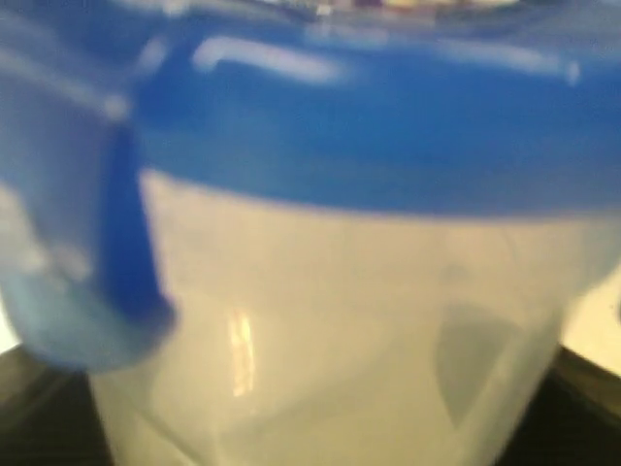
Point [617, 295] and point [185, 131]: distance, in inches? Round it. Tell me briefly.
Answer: A straight line from point [617, 295] to point [185, 131] would be 9 in long.
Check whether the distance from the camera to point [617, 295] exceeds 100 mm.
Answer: yep
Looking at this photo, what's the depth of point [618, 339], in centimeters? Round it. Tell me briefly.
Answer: Along the camera's viewing axis, point [618, 339] is 19 cm out.
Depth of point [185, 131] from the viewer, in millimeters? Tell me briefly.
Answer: The distance from the camera to point [185, 131] is 260 mm.
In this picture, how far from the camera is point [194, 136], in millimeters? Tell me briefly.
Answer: The range from the camera to point [194, 136] is 259 mm.
